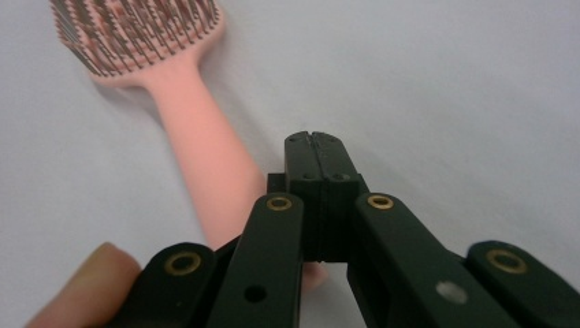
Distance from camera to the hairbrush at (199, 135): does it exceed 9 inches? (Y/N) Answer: N
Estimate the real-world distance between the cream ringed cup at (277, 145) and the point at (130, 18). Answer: no cream ringed cup in view
